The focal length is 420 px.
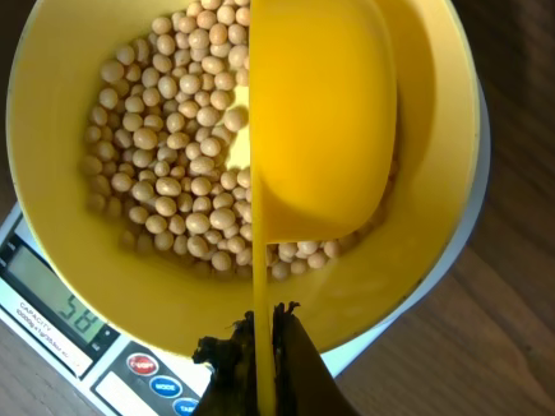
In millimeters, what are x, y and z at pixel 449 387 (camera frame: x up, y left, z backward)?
(-81, -77, -190)

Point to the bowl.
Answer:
(55,92)

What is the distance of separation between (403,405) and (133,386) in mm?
126

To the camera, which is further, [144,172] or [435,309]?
[435,309]

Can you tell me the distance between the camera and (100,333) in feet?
0.614

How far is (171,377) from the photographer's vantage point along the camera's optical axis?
18.7cm

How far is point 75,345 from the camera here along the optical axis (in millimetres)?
190

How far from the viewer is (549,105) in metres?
0.171

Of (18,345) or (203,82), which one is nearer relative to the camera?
(203,82)

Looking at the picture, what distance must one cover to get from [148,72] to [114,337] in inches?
4.71

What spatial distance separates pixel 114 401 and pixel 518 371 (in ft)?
0.611

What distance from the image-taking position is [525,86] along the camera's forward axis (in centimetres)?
17.1

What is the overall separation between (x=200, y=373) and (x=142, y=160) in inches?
3.93

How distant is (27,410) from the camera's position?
212 mm

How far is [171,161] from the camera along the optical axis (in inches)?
5.91

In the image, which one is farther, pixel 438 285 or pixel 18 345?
pixel 18 345

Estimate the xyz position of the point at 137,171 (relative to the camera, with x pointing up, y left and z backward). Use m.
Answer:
(0.013, 0.052, -0.150)

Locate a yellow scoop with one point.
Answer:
(318, 105)

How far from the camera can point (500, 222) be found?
7.04 inches
